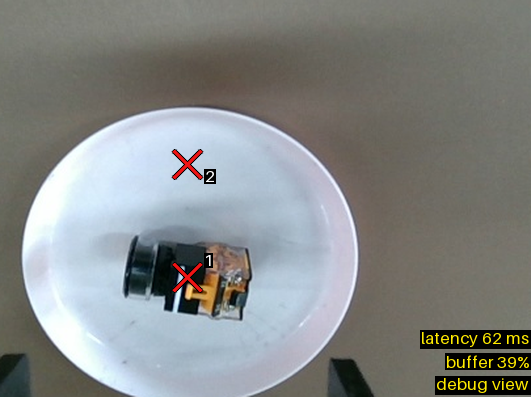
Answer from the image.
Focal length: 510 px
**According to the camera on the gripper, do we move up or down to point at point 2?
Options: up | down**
up

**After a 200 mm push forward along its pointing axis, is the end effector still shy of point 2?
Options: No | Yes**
No

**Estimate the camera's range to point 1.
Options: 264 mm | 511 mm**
264 mm

